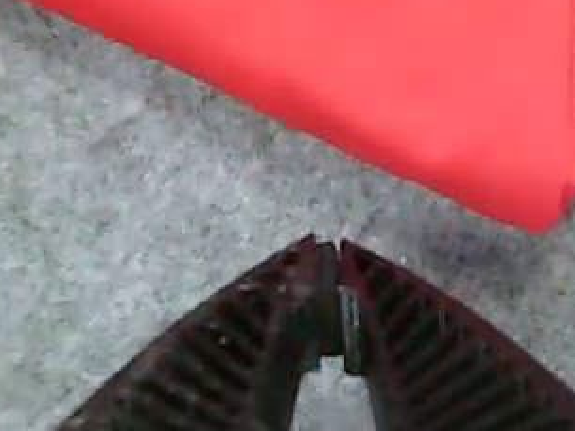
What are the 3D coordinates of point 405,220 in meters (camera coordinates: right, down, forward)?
(0.022, 0.001, 0.163)

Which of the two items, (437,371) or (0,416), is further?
(0,416)

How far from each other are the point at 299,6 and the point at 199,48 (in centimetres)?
1.7

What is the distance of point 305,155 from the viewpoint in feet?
0.523

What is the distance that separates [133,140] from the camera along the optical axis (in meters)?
0.156

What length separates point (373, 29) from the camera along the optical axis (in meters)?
0.132

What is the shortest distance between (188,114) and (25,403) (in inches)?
2.27

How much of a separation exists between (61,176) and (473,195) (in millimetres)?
72

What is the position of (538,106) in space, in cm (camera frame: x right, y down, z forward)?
(3.8, -1.6, 12.6)

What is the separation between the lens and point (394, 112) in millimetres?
131

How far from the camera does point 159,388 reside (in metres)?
0.103

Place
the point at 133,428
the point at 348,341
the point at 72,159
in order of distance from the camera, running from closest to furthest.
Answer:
the point at 133,428 → the point at 348,341 → the point at 72,159

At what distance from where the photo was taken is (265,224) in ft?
0.527

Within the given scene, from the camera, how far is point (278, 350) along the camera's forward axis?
112 millimetres

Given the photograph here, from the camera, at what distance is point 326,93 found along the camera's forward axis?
0.133 meters

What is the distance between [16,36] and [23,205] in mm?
29

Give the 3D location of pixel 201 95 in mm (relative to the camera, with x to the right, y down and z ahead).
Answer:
(-15, -22, 156)

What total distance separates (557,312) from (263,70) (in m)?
0.080

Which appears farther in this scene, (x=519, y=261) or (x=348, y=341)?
(x=519, y=261)

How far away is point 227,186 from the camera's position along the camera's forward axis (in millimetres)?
159

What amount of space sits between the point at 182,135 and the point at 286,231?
26 mm

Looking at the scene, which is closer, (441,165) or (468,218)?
(441,165)

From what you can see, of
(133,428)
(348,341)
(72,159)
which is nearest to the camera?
(133,428)
